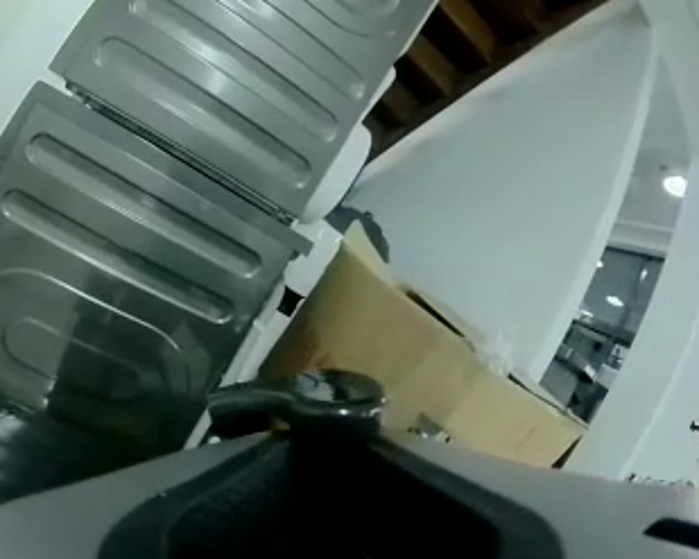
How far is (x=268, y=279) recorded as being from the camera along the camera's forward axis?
57.3 centimetres

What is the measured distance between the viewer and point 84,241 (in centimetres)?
42.3

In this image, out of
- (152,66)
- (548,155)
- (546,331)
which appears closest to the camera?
(152,66)

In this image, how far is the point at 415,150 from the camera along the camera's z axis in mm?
1938

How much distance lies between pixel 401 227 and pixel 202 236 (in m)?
1.318

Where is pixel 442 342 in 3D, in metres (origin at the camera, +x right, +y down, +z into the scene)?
(0.142, 0.097, 0.511)

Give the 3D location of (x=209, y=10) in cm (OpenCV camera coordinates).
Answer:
(-20.7, -41.2, 40.7)

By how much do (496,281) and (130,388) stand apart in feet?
3.637

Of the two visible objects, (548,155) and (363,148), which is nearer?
(363,148)

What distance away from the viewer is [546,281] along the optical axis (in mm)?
1006

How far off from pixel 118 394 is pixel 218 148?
0.452 metres

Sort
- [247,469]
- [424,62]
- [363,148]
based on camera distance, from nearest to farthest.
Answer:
[247,469], [363,148], [424,62]

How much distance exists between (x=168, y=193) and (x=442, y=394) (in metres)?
0.508

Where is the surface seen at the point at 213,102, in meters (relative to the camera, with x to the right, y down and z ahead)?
(-0.203, -0.269, 0.455)

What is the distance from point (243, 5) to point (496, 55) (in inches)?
58.03

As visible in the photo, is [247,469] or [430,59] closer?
[247,469]

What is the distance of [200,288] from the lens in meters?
0.523

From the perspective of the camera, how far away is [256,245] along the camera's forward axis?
0.546 m

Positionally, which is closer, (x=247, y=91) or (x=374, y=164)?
(x=247, y=91)

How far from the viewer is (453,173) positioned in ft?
5.178

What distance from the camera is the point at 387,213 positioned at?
1.861 meters

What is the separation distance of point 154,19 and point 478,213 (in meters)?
1.270

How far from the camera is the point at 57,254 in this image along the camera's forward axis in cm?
40.8
